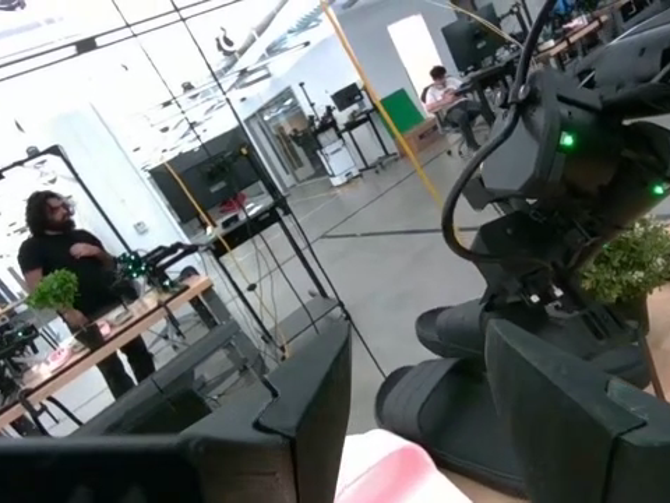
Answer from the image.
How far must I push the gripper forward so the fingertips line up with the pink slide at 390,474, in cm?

Looks like 19.4 centimeters.

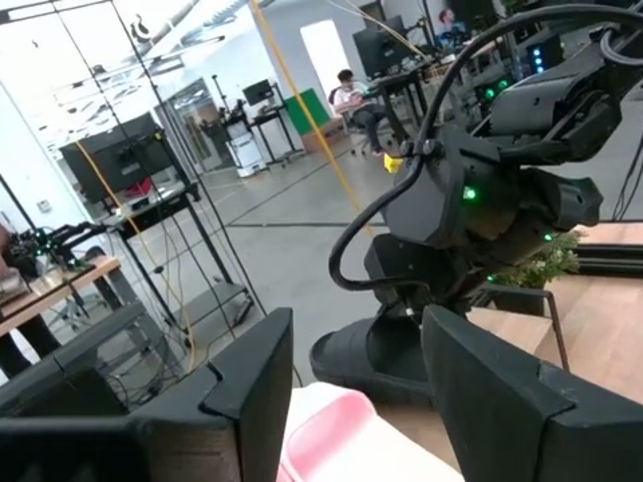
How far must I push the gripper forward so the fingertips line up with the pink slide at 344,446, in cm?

Looks like 20.2 centimeters.

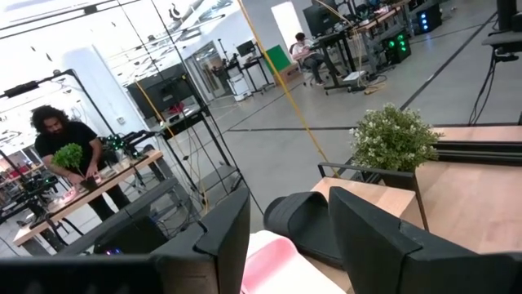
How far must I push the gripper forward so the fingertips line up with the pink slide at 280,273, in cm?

Looks like 18.9 centimeters.

